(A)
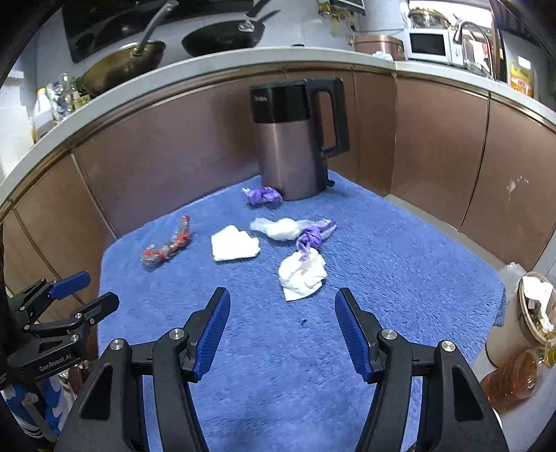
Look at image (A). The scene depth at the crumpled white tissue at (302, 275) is 26.2 centimeters.
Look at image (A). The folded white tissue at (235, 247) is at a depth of 33.0 centimeters.
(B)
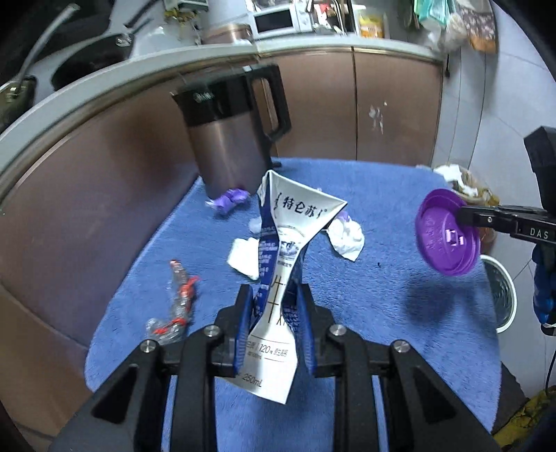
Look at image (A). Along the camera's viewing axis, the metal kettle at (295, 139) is 36.3 centimeters out.
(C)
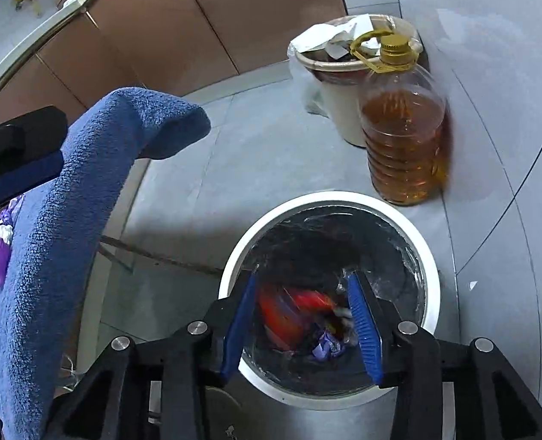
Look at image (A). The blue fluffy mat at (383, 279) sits 25.9 centimeters from the camera.
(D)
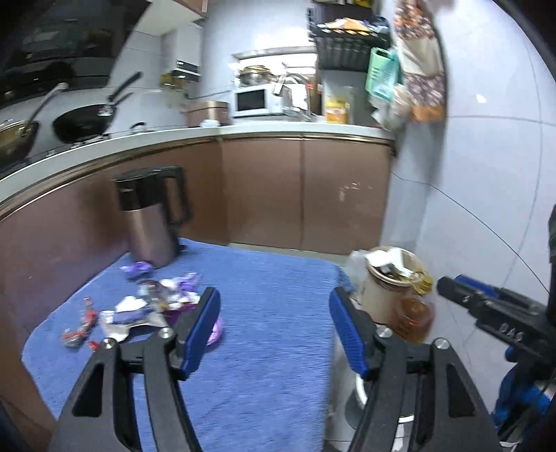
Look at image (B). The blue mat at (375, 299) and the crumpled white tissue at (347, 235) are 9.4 centimeters apart.
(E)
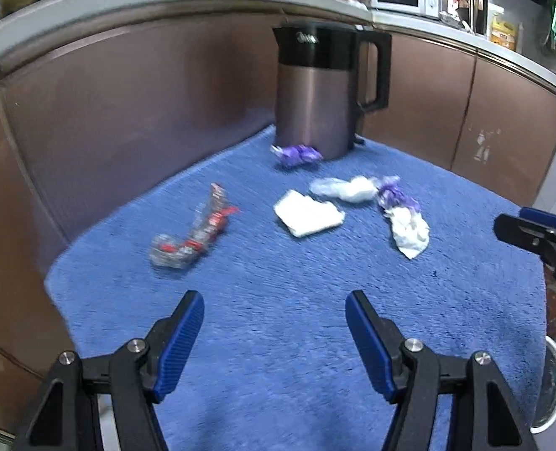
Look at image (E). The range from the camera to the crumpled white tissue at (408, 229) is 27.5 centimeters.
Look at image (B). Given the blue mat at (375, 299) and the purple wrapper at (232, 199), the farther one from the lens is the purple wrapper.
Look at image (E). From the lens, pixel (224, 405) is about 16.2 centimeters away.
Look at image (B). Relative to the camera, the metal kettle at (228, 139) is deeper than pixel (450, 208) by 17.9 centimeters.
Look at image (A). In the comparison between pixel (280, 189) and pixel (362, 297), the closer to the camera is pixel (362, 297).
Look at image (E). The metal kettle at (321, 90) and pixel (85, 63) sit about 34.6 centimeters from each other.
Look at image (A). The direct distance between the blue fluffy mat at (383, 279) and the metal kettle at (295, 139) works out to 27.7 centimeters.
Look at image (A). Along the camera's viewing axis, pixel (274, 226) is 33.3 centimeters out.
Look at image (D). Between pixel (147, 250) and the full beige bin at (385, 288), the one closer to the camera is pixel (147, 250).
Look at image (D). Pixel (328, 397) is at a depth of 22.4 centimeters.
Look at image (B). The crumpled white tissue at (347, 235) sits 28.1 centimeters from the camera.
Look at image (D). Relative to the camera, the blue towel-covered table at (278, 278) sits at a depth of 45.1 centimeters.
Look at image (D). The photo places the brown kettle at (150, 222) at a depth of 44.4 centimeters.
